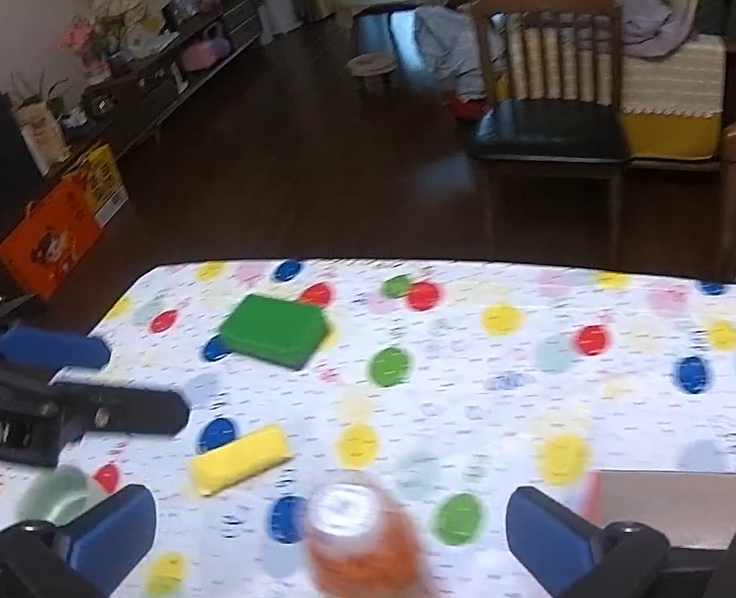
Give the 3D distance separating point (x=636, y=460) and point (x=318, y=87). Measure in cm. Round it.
319 centimetres
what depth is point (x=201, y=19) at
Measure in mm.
3601 millimetres
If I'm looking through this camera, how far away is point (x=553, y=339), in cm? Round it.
57 centimetres
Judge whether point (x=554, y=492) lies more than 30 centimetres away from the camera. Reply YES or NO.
YES
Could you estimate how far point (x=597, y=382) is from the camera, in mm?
515 millimetres
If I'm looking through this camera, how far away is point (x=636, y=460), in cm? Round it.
45 centimetres
